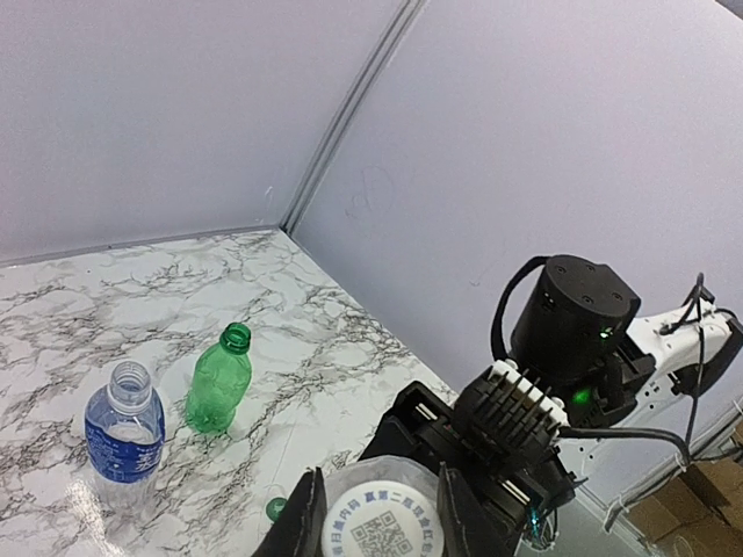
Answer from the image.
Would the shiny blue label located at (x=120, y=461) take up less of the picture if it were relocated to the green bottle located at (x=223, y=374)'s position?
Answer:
yes
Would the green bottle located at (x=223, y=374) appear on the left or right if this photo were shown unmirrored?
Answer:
left
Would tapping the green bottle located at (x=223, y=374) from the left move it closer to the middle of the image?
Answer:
yes
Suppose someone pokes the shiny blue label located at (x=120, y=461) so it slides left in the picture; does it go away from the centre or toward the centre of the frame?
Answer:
away from the centre
